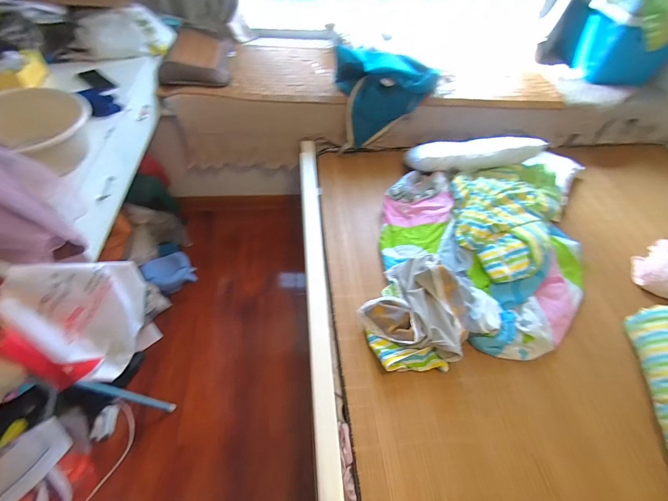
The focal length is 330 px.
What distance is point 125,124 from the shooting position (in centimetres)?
109.1

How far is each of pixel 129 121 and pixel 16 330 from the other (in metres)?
0.738

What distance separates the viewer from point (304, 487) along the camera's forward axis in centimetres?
113.2

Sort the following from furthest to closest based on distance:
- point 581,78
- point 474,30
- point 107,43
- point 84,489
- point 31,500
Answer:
1. point 474,30
2. point 581,78
3. point 107,43
4. point 84,489
5. point 31,500

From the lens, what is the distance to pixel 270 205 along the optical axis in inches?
70.41

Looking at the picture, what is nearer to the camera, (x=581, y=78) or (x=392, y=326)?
(x=392, y=326)

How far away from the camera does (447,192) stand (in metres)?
1.307

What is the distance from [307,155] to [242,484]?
1.277 meters

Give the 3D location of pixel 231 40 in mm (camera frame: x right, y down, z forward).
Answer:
(-518, -1060, 1671)

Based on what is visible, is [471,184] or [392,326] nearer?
[392,326]

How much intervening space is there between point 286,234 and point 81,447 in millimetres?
1156

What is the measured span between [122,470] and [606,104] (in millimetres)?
2534

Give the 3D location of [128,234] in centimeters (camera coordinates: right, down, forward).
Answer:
(-91.9, -7.2, 148.1)

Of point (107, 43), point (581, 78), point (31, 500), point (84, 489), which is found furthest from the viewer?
point (581, 78)

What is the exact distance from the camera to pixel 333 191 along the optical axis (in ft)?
4.704

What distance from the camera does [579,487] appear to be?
0.833m

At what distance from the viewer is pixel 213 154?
5.217 ft

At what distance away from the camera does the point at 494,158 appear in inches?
52.35

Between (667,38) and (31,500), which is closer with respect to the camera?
(31,500)

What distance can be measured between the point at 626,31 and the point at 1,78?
2.437 metres

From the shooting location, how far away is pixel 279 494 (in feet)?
3.683

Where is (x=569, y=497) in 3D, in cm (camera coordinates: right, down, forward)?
(58.0, 60.9, 81.7)

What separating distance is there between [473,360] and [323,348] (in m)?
0.461
